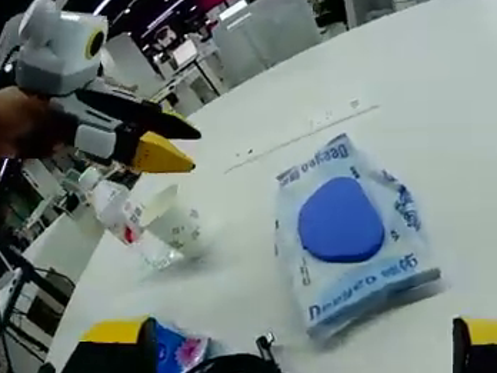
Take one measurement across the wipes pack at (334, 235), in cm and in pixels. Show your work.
Physical size: about 13.6 cm
Endpoints: (281, 263), (410, 196)
Size in pixels = sqrt((410 - 281)^2 + (263 - 196)^2) = 145 px
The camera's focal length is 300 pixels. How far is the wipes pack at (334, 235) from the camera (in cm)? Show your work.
Depth = focal length * physical size / size in pixels = 300 * 13.6 / 145 = 28.1 cm
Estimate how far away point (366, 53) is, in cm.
65.9
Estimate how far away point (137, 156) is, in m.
0.218
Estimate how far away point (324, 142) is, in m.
0.443
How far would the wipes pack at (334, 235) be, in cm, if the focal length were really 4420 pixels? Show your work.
Depth = focal length * physical size / size in pixels = 4420 * 13.6 / 145 = 414.6 cm
